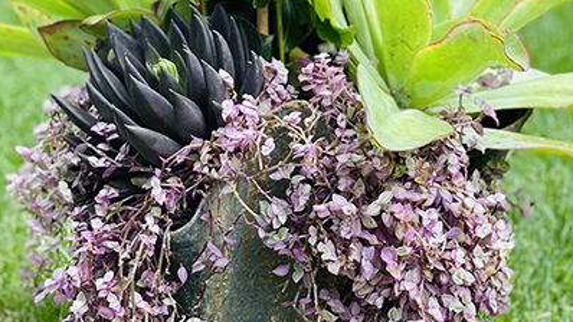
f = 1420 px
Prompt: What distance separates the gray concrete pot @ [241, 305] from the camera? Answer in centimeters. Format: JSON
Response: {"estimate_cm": 106.0}

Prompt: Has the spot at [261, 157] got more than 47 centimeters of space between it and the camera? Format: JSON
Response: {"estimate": true}

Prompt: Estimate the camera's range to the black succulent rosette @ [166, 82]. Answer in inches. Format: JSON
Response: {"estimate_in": 40.8}

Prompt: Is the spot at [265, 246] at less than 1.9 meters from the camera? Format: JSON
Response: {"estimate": true}

